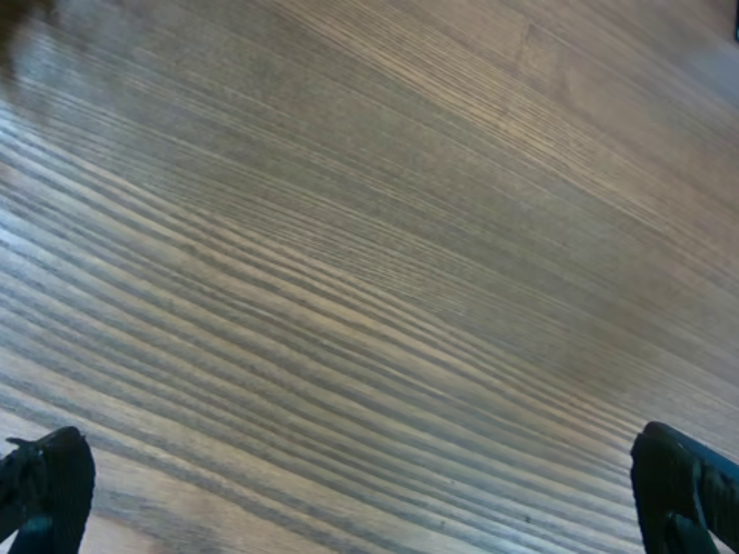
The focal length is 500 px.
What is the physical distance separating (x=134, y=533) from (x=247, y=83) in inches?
8.01

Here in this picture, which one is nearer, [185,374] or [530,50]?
[185,374]

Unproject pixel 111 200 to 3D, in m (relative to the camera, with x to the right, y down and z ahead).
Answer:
(-0.109, -0.032, 0.212)

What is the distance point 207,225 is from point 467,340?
140 mm

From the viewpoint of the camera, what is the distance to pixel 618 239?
1.037ft

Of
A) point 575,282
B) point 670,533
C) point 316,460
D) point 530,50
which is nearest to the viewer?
point 670,533

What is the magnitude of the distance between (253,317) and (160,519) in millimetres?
86

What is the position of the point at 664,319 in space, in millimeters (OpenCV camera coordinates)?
(188, 27, 315)

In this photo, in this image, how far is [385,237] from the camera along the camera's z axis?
0.255 meters

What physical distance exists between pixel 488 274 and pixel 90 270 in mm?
192

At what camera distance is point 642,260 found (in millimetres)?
320

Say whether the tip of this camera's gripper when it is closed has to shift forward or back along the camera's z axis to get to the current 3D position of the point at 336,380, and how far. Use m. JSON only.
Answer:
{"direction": "forward", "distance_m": 0.134}

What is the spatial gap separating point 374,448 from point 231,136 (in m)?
0.161

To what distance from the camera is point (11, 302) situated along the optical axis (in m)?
0.190

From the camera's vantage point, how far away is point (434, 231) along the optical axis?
10.53 inches

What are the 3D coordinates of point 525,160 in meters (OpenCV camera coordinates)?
(0.095, -0.071, 0.303)

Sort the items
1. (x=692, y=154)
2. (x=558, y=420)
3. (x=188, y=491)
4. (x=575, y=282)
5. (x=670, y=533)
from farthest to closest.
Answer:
(x=692, y=154) → (x=575, y=282) → (x=558, y=420) → (x=188, y=491) → (x=670, y=533)

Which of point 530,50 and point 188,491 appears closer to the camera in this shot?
point 188,491

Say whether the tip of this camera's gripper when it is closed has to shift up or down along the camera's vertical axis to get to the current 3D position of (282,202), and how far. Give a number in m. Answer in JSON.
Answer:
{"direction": "up", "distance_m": 0.070}

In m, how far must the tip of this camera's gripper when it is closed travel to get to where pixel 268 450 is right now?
0.130

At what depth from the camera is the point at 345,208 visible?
251 millimetres

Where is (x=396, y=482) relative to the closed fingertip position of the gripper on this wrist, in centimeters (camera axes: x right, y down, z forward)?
(1.3, 6.0, 13.2)

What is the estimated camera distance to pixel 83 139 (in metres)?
0.214

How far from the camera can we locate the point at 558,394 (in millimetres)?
271

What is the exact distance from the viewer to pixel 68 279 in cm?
19.9

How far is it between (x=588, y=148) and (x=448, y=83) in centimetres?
10.7

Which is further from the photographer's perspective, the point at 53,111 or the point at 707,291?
the point at 707,291
